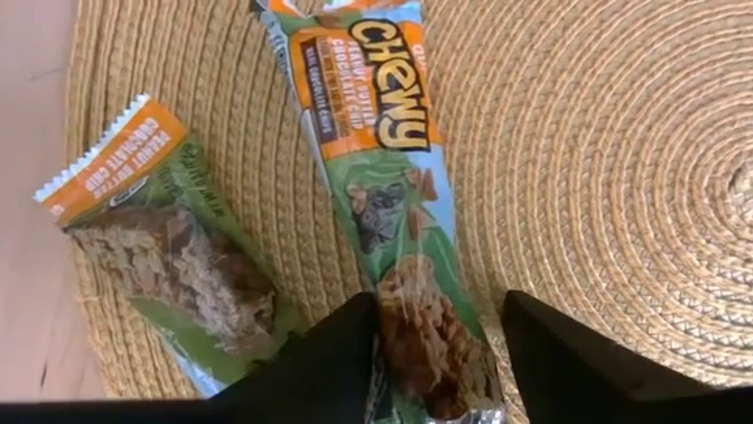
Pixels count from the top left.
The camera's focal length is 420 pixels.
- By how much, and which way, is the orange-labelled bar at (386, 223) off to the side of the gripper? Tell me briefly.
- Measured left/right from the fingertips, the orange-labelled bar at (386, 223) sits 1.3 cm to the left.
